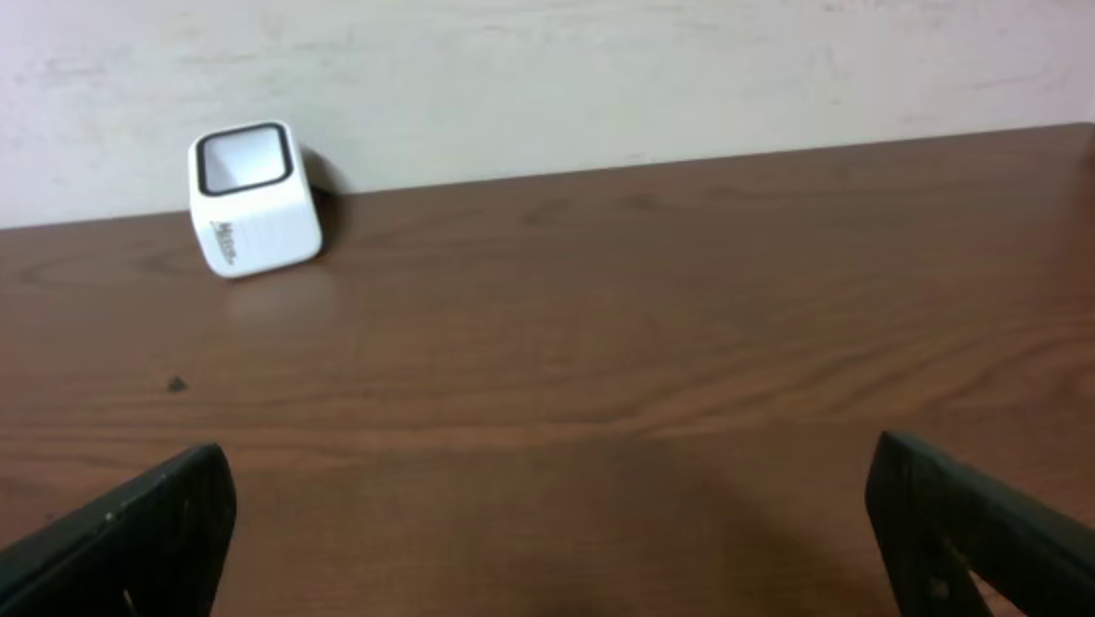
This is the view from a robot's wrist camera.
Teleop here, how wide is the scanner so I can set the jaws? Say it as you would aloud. nine centimetres
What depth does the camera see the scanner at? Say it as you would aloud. forty-seven centimetres
